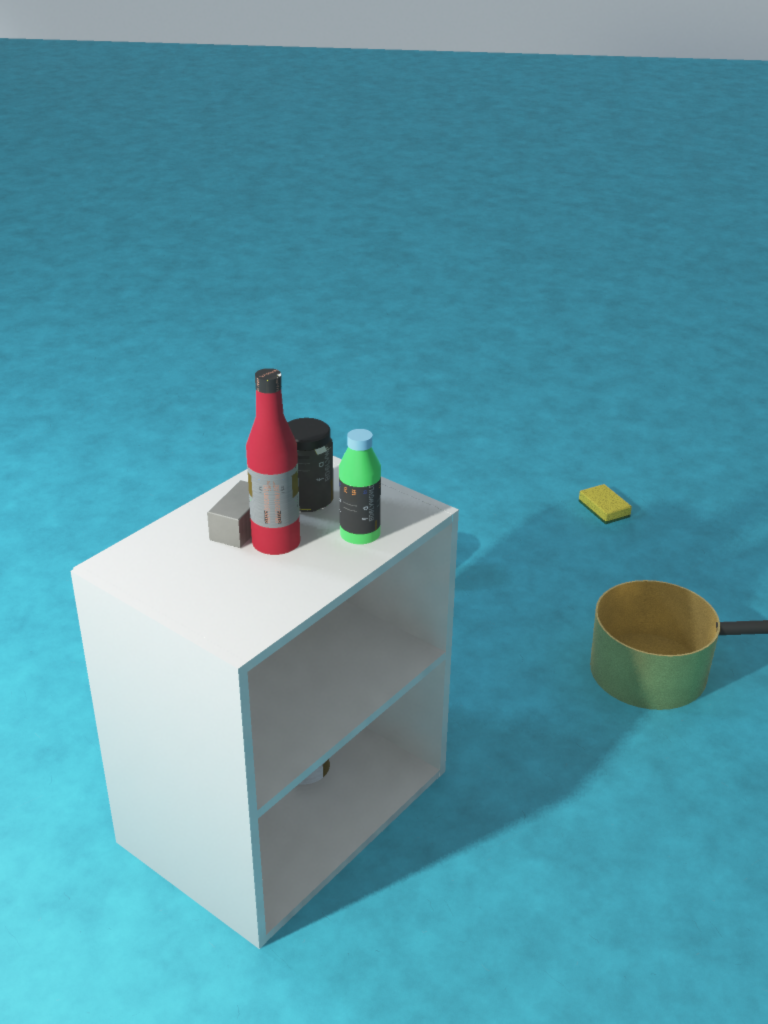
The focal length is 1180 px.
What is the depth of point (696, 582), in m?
2.207
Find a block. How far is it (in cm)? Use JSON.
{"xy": [231, 517], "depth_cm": 144.1}
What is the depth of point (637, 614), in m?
2.052
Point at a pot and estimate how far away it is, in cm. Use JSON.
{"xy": [661, 632], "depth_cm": 206.3}
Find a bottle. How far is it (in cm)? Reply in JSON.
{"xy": [272, 471], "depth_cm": 138.5}
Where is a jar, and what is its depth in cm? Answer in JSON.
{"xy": [313, 463], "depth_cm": 148.6}
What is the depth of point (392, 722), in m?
1.807
